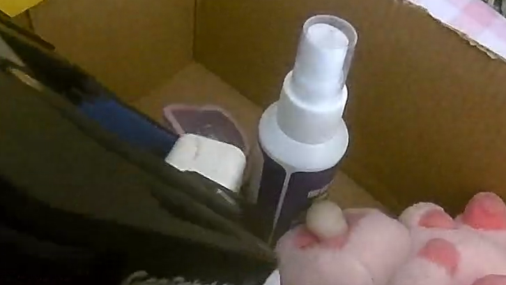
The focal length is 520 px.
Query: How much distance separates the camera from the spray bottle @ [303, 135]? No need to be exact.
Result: 17 cm
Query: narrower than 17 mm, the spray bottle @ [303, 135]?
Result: no
